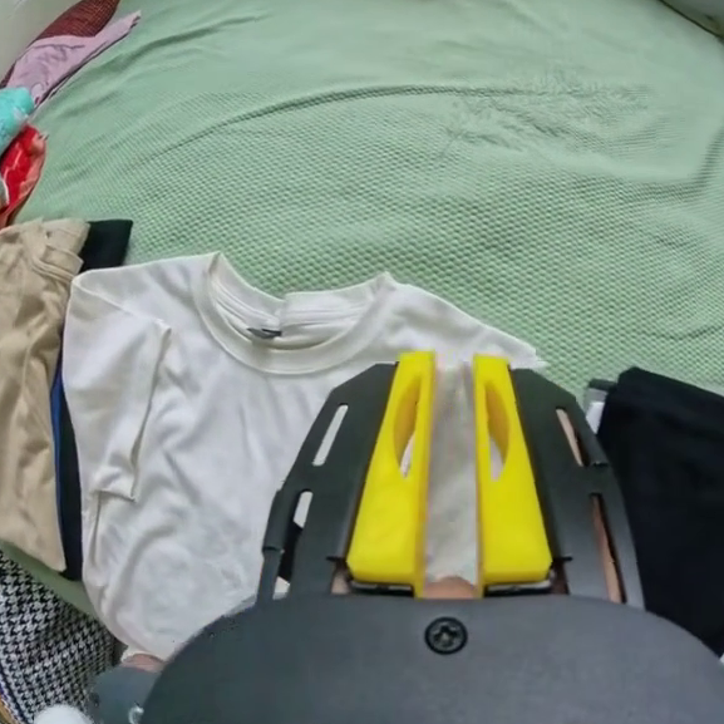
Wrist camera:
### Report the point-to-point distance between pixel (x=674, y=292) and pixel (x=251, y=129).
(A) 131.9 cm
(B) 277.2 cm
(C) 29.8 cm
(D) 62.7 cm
D

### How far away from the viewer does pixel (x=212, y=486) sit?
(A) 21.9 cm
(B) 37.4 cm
B

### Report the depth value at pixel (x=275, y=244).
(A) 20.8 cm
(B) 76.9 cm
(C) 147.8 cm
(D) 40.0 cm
D

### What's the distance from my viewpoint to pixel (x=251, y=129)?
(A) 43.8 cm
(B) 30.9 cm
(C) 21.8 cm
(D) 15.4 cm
A

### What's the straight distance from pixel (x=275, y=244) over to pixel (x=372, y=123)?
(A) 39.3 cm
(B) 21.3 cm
B

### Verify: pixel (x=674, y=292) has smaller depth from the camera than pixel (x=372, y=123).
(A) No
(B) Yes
B

